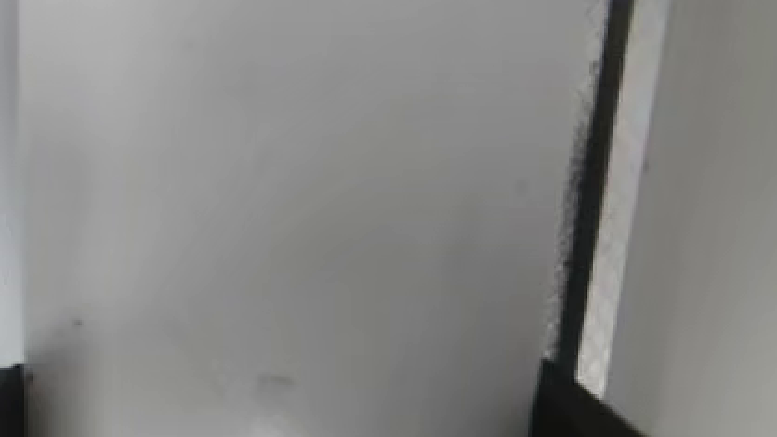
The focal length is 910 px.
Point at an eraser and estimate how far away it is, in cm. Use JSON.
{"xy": [290, 304], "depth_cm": 10.7}
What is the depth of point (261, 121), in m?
0.10
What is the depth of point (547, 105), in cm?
10.3
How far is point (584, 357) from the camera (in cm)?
14.1
